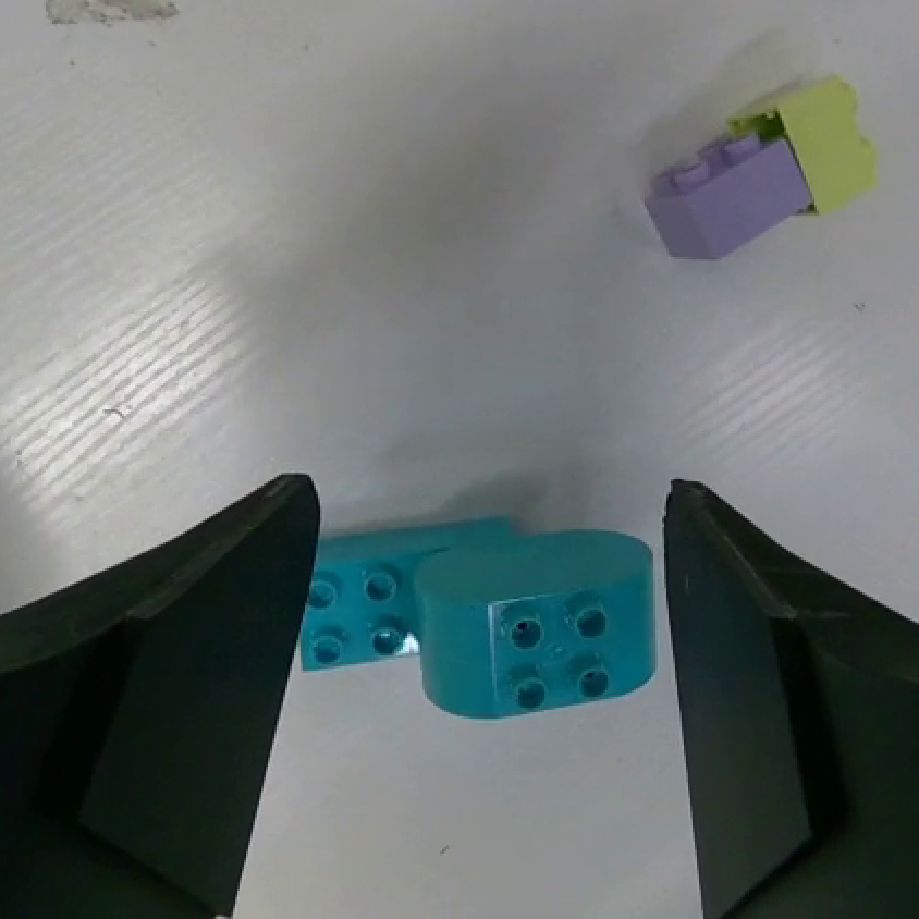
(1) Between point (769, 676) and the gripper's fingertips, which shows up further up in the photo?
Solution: In the photo, the gripper's fingertips appear further up.
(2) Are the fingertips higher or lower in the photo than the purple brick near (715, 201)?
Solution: The fingertips are lower in the photo.
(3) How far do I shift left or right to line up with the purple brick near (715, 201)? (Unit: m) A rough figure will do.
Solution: 0.06 metres right or so.
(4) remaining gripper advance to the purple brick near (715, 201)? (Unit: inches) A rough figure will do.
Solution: 4 inches from the fingertips.
